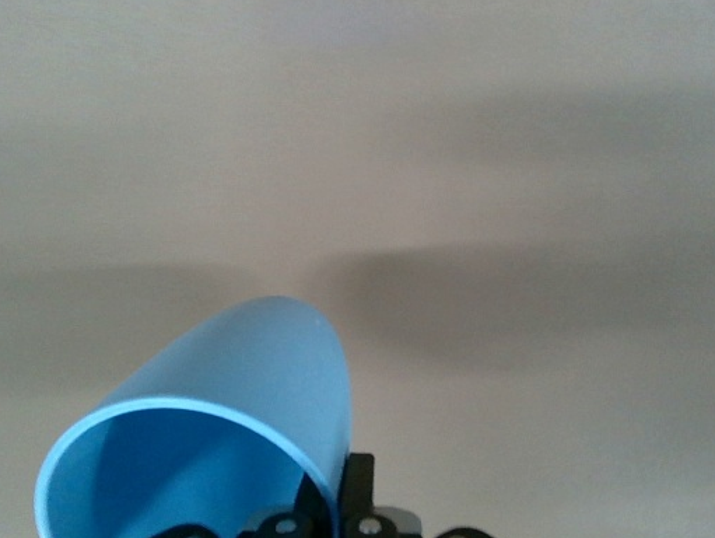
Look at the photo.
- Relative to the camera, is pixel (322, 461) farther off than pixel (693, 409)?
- No
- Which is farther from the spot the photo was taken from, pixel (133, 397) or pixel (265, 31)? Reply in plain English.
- The more distant is pixel (265, 31).
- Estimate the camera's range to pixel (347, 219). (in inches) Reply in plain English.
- I'd say 11.4 inches.
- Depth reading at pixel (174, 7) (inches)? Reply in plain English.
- 9.9 inches or so.
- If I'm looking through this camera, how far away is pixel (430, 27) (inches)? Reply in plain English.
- That's 10.0 inches.
